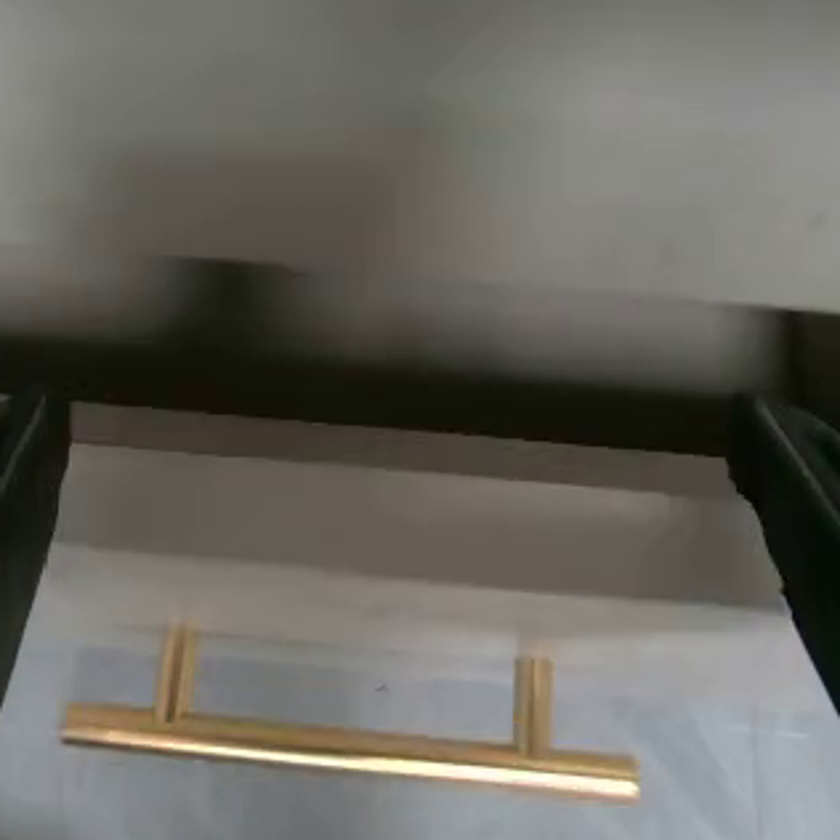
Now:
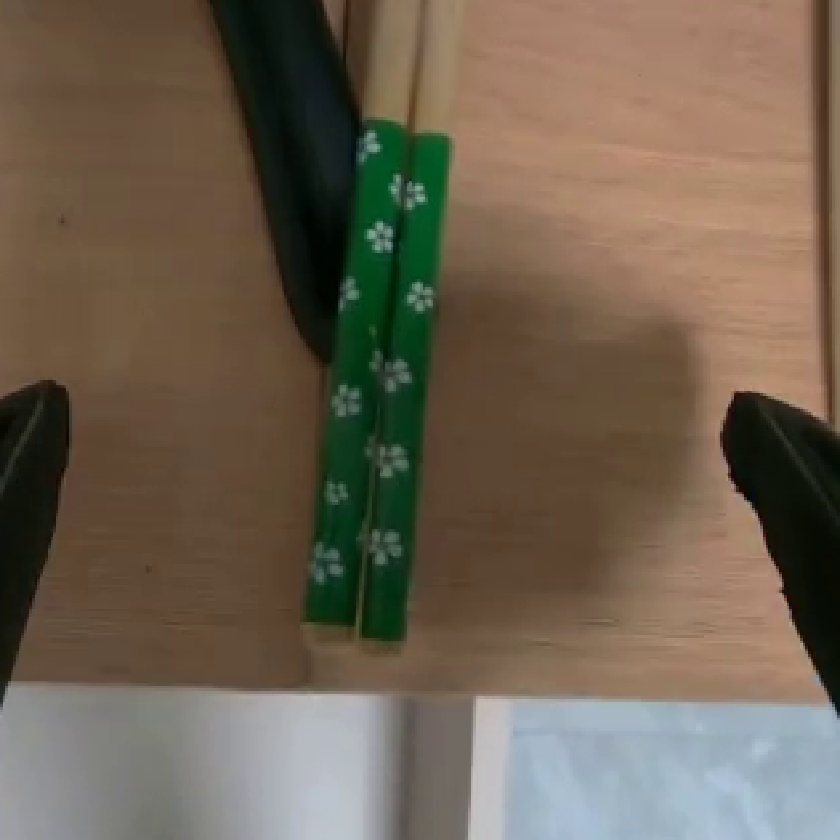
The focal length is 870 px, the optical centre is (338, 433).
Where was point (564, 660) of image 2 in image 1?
out of view
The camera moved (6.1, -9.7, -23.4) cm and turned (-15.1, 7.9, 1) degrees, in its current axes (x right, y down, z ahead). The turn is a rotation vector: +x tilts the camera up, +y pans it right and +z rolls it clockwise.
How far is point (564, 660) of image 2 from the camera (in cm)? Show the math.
In image 1: out of view, so can't triangulate
Estimated depth ≈ 15.0 cm
